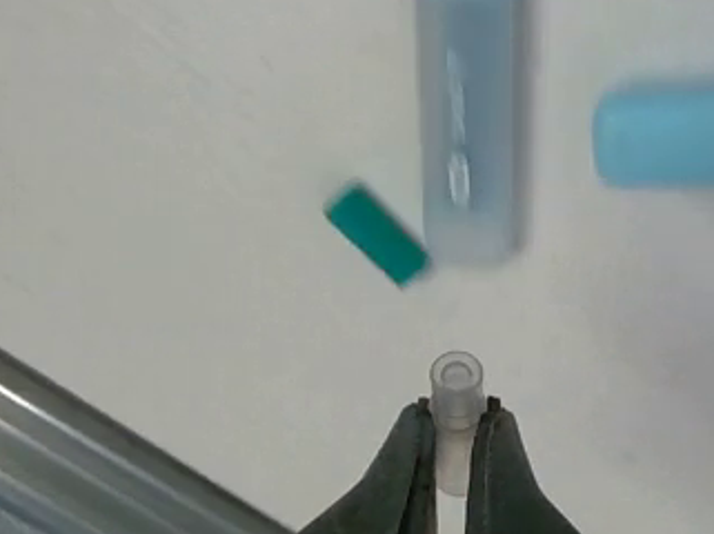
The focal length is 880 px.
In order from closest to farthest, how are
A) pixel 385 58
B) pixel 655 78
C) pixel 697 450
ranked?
1. pixel 655 78
2. pixel 385 58
3. pixel 697 450

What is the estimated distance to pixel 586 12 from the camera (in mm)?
193

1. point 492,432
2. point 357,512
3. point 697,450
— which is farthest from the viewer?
point 697,450

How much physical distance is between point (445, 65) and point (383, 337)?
0.093m

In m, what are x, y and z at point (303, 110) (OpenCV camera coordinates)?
(-0.013, -0.040, 0.231)

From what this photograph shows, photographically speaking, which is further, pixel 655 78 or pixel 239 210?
pixel 239 210

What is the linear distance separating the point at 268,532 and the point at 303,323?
10.4cm

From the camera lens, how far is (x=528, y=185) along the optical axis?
0.221 metres

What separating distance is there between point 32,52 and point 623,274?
0.168 meters

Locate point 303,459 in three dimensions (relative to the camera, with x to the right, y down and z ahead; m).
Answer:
(-0.018, 0.067, 0.306)

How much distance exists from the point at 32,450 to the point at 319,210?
171mm

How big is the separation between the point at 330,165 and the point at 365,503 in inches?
5.83

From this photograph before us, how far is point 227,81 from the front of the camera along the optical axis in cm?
23.4

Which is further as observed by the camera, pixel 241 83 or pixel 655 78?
pixel 241 83

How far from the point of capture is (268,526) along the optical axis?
332mm

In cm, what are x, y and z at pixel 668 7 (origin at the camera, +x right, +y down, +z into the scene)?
(6.8, -5.7, 18.6)

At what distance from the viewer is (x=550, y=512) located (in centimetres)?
9.5

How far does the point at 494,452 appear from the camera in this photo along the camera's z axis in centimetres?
11.6

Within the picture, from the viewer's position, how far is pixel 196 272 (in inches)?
10.76

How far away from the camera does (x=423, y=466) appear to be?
0.373 ft

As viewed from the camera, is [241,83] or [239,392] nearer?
[241,83]

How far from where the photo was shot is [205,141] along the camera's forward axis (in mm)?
246

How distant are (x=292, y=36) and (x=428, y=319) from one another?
0.284 ft
